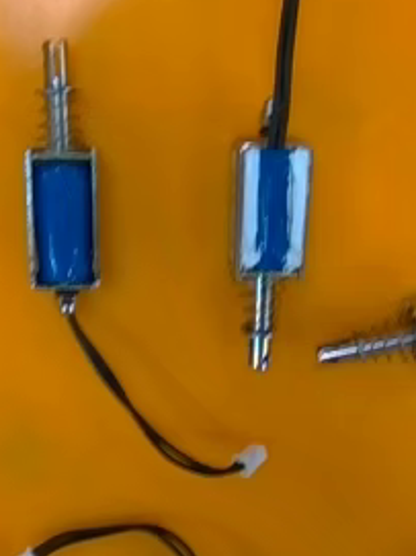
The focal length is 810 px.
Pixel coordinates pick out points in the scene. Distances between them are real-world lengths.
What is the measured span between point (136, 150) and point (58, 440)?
0.08m

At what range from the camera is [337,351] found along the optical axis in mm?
197

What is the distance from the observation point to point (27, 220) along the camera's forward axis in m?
0.17

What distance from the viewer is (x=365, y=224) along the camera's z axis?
0.20 metres

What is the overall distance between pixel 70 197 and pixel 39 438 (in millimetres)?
69

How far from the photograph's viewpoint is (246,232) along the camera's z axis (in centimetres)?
18.2

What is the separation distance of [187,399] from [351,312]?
46 millimetres

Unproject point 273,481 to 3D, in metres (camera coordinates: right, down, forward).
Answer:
(0.017, 0.054, 0.214)

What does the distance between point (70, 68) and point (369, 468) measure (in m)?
0.13

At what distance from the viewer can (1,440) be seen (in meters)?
0.20

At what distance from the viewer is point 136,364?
0.20 m

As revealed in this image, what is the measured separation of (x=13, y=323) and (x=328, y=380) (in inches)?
3.16

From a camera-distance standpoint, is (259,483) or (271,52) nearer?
(271,52)

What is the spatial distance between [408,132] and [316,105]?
0.072ft

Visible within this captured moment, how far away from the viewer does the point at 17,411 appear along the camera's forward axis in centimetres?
20.3

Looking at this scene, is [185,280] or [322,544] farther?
[322,544]

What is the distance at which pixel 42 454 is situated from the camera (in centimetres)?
20.7

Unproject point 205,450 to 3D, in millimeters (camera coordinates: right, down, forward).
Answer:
(-1, 45, 210)

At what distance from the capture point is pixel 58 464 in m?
0.21

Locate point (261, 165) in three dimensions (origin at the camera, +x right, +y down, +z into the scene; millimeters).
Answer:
(11, -24, 177)
